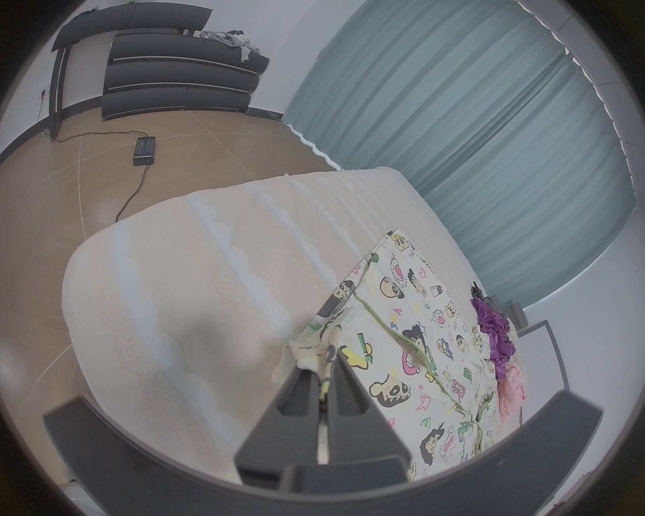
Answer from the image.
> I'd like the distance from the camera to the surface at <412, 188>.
1.042m
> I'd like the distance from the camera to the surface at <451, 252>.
0.738m
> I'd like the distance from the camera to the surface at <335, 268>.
0.200m
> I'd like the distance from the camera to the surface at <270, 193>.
0.207m
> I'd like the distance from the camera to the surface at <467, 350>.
0.304m
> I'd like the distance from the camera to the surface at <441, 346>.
0.250m
